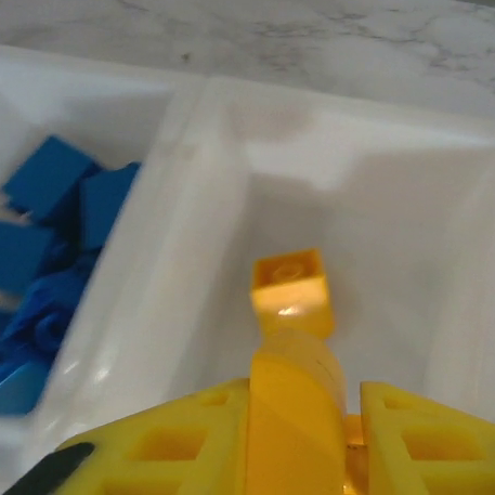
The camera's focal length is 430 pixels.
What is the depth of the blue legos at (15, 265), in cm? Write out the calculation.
Real size ≈ 3.2 cm
Opposite edges: (8, 293), (26, 226)
Apparent size = √((26 − 8)² + (293 − 226)²) = 69 px
Distance = focal length × real size / apparent size = 430 × 3.2 / 69 = 19.9 cm
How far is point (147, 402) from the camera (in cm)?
15.0
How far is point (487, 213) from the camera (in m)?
0.144
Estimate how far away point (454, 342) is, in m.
0.150
